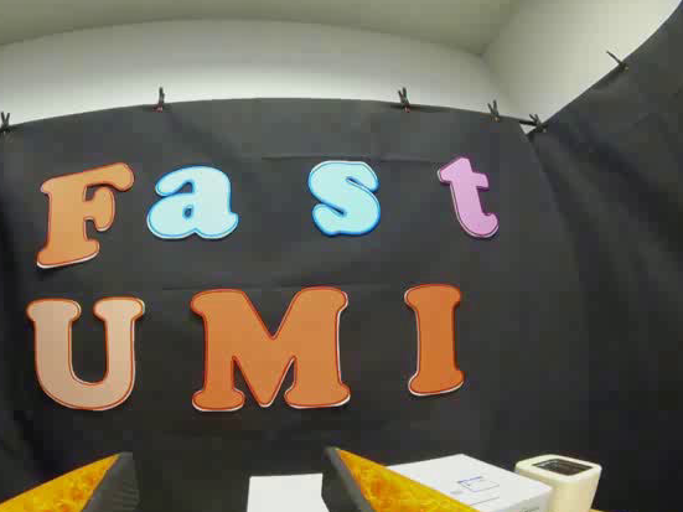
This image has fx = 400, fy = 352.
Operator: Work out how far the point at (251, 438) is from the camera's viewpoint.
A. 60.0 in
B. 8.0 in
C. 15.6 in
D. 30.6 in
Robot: D.
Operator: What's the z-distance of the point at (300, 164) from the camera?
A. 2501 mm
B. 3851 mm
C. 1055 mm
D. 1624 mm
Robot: C.
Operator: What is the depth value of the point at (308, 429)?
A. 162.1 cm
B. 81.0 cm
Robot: B.
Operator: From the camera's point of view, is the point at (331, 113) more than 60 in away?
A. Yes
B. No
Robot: B.
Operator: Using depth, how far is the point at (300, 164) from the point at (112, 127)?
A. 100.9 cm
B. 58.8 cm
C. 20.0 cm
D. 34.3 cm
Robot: B.
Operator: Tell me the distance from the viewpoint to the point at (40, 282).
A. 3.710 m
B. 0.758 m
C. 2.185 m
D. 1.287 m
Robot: B.
